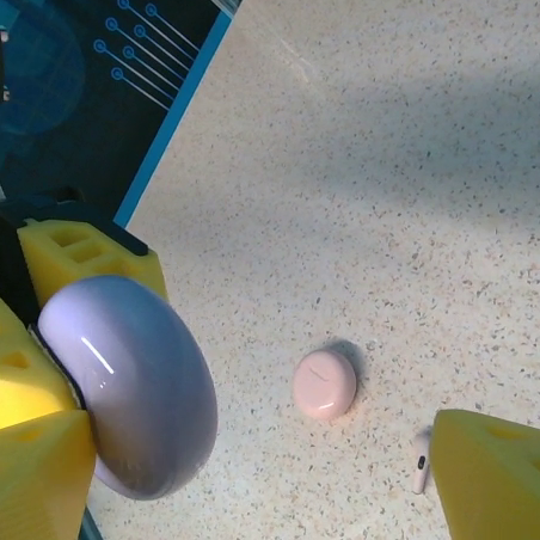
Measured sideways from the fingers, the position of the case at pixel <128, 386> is 2.5 centimetres to the left.
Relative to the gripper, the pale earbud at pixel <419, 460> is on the right.
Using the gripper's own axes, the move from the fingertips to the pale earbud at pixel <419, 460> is 9.1 centimetres to the right, 14.6 centimetres down and 11.8 centimetres forward.
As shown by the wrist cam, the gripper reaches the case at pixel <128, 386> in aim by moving up.
